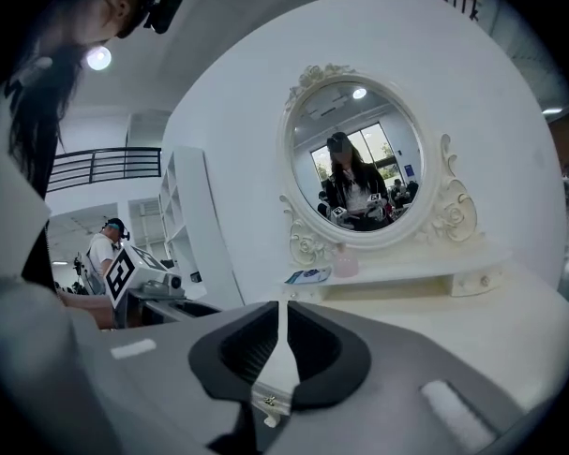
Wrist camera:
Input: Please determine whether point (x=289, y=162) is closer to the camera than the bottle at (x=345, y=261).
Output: no
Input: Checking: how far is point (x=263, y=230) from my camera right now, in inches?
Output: 28.7 inches
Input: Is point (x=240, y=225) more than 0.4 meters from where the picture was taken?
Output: yes
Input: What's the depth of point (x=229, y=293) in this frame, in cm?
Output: 96.9 centimeters
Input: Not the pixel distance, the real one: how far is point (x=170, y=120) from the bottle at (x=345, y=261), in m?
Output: 3.530 meters
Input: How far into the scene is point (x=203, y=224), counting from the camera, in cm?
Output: 95.6 centimeters
